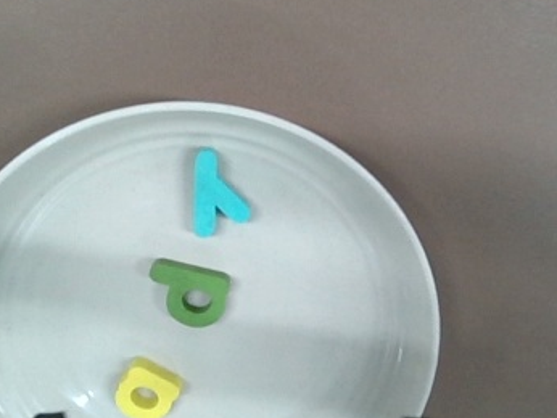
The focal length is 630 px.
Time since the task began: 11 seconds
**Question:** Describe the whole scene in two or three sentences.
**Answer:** A pale round plate rests on a plain brownish surface. On it are three small letter-shaped pieces: a turquoise one, a green one and a yellow one. Small dark tips show at the bottom edge of the view.

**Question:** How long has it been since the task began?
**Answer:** 11 seconds

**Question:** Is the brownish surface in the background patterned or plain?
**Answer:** Plain, with no pattern

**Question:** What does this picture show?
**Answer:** It shows three colourful letter-shaped pieces lying on a pale round plate.

**Question:** Could you estimate how far point (374, 314) is from the camera? A rough figure will do.
**Answer:** 10 inches

